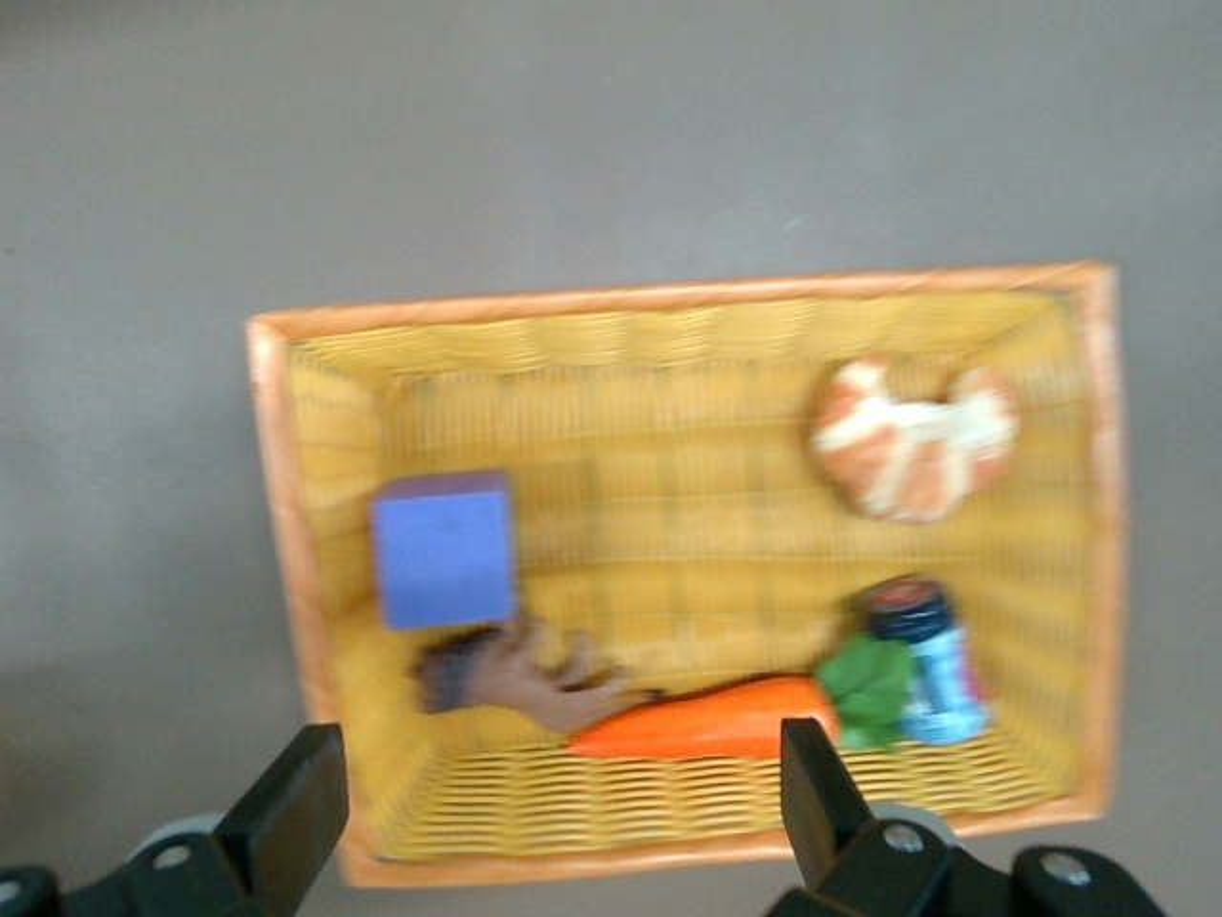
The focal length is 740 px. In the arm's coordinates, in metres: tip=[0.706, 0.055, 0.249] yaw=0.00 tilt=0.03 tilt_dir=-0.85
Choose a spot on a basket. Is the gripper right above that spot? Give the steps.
Basket: pixel (684, 533)
Where the gripper would land: (583, 510)
Error right in the image ≈ 0.056 m
Error up in the image ≈ -0.014 m
Image right, in the arm's axes = (cos(yaw), sin(yaw)) = (cos(0.00), sin(0.00)) = (1.000, 0.000)
Image up, in the arm's axes = (-sin(yaw), cos(yaw)) = (0.000, 1.000)
Move = error right · image right + error up · image up = 0.056 · (1.000, 0.000) + (-0.014) · (0.000, 1.000) = (0.056, -0.014) m
New position = tip + move = (0.706, 0.055) + (0.056, -0.014) = (0.762, 0.041) m
Distance to move = √(0.056² + (-0.014)²) = 0.058 m
Lined up (within 0.02 m)? 0.058 ≥ 0.02, so no
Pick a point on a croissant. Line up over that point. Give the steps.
Croissant: pixel (905, 459)
Where the gripper would land: (583, 510)
Error right in the image ≈ 0.160 m
Error up in the image ≈ 0.032 m
Image right, in the arm's axes = (cos(yaw), sin(yaw)) = (cos(0.00), sin(0.00)) = (1.000, 0.000)
Image up, in the arm's axes = (-sin(yaw), cos(yaw)) = (0.000, 1.000)
Move = error right · image right + error up · image up = 0.160 · (1.000, 0.000) + 0.032 · (0.000, 1.000) = (0.160, 0.032) m
New position = tip + move = (0.706, 0.055) + (0.160, 0.032) = (0.866, 0.087) m
Distance to move = √(0.160² + 0.032²) = 0.163 m
Already lined up (within 0.02 m)? 0.163 ≥ 0.02, so no
